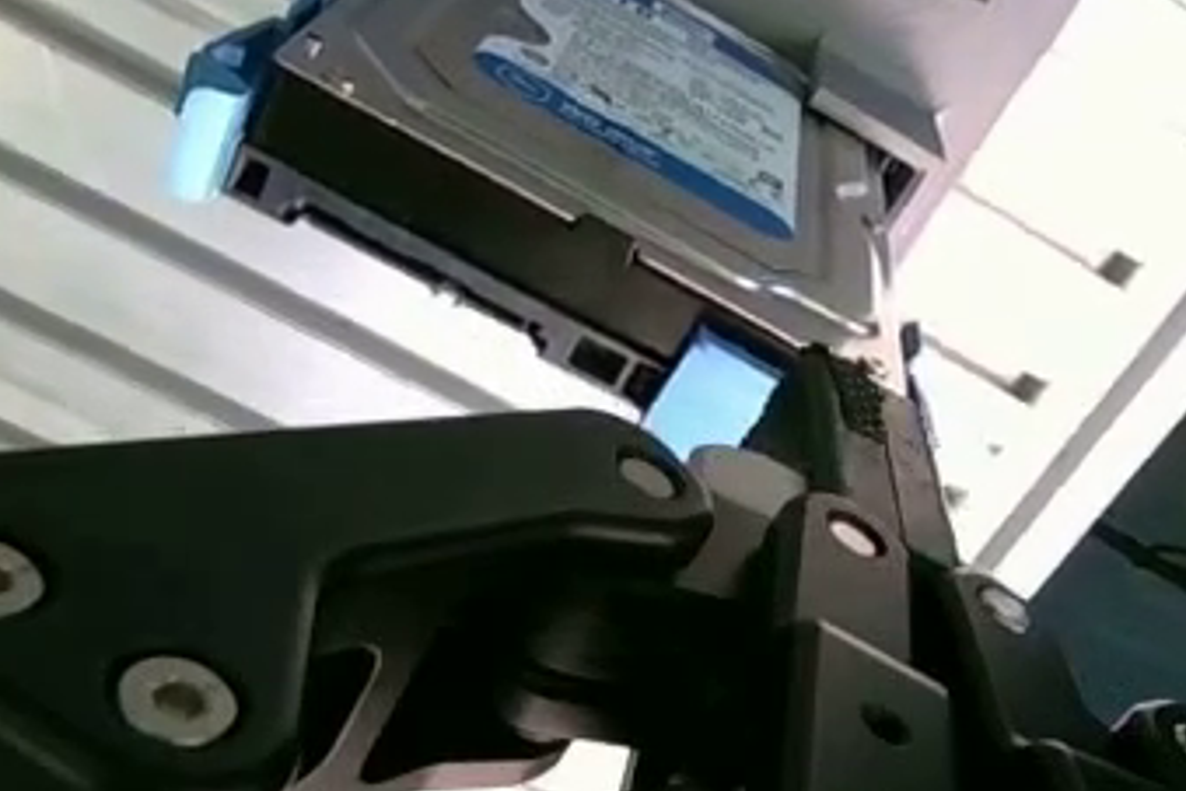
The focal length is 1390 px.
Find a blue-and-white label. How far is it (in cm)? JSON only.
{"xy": [641, 71], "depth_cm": 25.4}
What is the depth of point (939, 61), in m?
0.321
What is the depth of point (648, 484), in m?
0.117
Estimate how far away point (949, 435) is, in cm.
38.5
